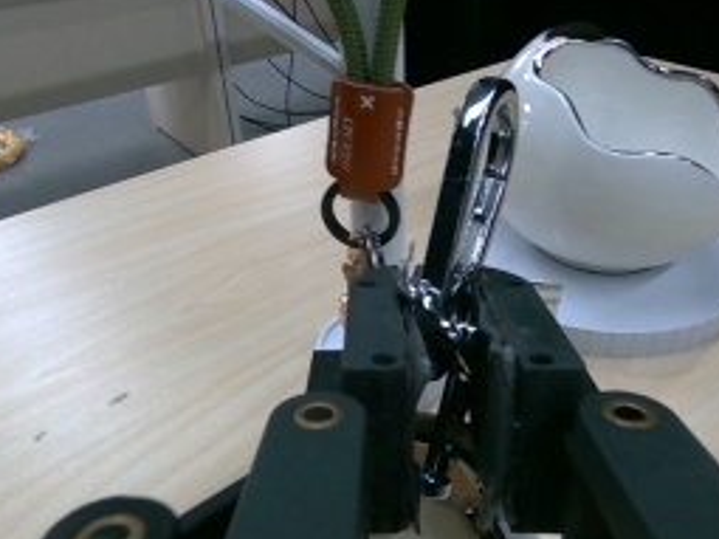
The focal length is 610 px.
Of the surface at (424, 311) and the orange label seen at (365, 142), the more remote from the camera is the orange label seen at (365, 142).
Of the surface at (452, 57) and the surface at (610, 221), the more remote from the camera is the surface at (452, 57).
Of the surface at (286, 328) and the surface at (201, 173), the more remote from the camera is the surface at (201, 173).
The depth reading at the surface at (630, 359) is 28 centimeters.
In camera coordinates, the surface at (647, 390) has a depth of 26 centimeters.
